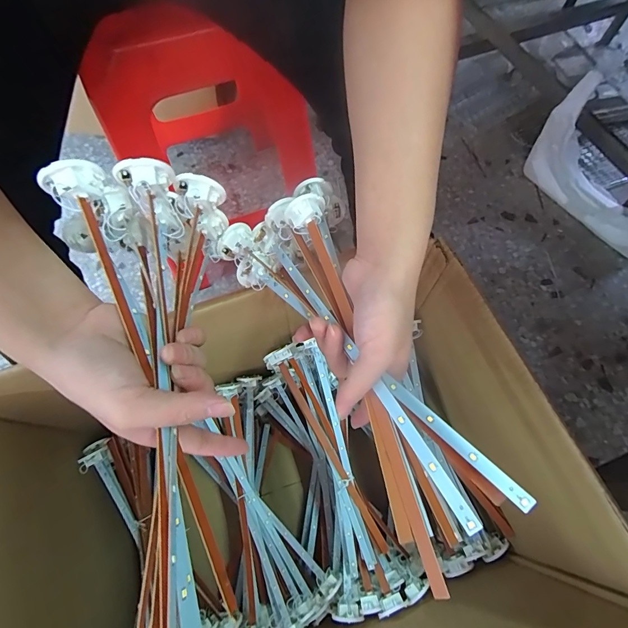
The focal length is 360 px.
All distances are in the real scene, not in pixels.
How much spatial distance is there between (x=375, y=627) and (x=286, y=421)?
0.277 m

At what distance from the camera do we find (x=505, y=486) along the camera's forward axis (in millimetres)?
208

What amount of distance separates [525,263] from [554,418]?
24.82 inches

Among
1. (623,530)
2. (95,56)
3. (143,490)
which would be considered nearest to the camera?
(623,530)

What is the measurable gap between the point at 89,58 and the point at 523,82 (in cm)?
117.4

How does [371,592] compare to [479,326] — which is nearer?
[479,326]

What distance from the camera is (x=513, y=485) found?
0.674 ft

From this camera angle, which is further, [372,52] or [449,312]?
[449,312]

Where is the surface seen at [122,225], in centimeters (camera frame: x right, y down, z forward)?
(-14.4, -6.7, 26.8)

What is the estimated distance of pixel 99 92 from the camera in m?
0.429

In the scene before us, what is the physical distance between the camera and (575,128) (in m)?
0.801

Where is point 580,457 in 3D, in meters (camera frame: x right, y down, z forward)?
(0.222, 0.119, 0.297)

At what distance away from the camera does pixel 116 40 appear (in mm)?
413

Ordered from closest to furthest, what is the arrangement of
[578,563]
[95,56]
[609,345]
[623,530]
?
[623,530] → [578,563] → [95,56] → [609,345]

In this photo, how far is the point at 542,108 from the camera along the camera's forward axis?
1.026 meters

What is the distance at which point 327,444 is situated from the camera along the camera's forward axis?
0.486 m

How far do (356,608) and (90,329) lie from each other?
45.8 cm

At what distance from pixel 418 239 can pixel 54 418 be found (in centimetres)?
49.5

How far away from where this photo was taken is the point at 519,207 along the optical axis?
0.899 m

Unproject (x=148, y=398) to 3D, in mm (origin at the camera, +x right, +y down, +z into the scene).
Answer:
(-94, 48, 202)

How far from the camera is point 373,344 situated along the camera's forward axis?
0.232 meters

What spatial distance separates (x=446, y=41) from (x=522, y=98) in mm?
1087

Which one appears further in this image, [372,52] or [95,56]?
[95,56]
